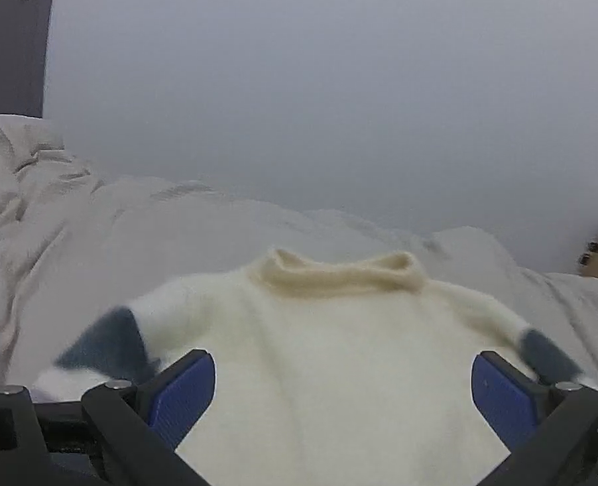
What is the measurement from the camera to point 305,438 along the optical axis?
0.39 metres

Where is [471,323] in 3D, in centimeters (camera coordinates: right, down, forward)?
(21.5, 10.1, 59.9)

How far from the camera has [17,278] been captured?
1.751ft

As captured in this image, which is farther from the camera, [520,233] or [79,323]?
[520,233]

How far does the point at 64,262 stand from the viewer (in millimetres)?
589

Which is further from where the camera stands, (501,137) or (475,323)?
(501,137)

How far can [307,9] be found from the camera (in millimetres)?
1120

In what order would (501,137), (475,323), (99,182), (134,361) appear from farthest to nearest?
(501,137), (99,182), (475,323), (134,361)

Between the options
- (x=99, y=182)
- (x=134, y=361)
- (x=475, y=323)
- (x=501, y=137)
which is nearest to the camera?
(x=134, y=361)

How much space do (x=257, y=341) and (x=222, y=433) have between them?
0.379 feet

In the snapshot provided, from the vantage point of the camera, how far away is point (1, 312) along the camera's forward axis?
1.528ft

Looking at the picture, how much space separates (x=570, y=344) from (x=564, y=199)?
67.4 centimetres

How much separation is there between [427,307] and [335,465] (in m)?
0.30

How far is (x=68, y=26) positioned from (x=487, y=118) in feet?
3.91

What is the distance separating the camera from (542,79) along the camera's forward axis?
1.04m

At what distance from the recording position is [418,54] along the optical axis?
1096 mm

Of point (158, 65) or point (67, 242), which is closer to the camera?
point (67, 242)

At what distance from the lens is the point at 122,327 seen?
0.44 meters

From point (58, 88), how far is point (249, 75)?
62.5 centimetres

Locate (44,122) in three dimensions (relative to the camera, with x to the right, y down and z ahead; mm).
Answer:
(-514, -240, 891)

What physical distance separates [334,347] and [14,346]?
1.104 feet

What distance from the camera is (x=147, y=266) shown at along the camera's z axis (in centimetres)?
62.1

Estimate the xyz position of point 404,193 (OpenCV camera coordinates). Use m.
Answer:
(0.262, -0.125, 1.228)
